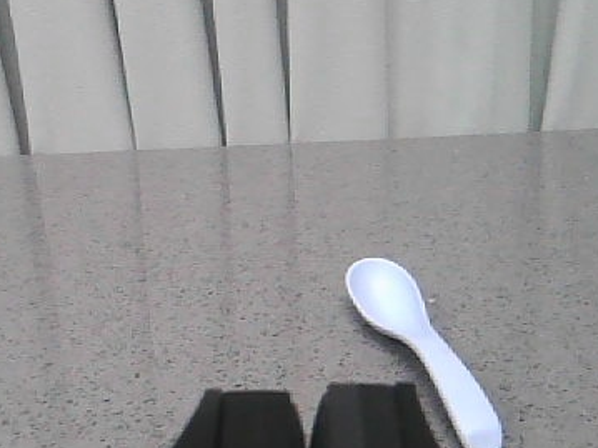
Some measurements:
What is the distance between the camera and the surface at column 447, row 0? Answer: The depth is 29.2 inches.
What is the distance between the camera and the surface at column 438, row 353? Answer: The depth is 14.0 inches.
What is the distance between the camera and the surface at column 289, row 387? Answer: The depth is 14.5 inches.
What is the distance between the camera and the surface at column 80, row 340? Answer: The depth is 16.4 inches.
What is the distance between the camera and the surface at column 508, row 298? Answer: The depth is 17.5 inches.
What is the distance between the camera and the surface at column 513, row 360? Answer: The depth is 15.1 inches.
